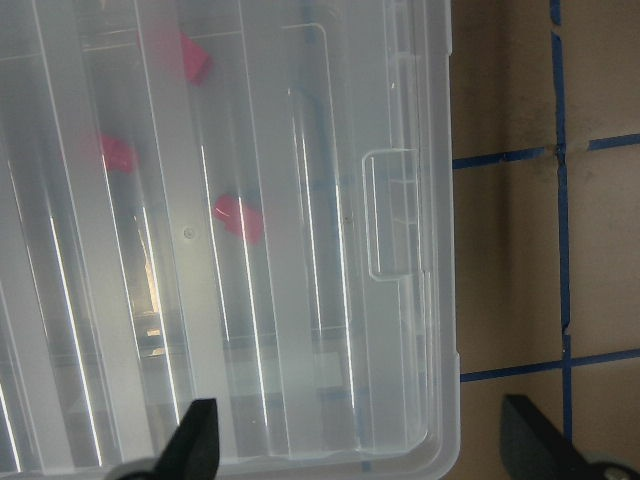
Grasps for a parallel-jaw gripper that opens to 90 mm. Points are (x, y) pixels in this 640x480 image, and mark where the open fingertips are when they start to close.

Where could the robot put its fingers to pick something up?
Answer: [[158, 78], [225, 67]]

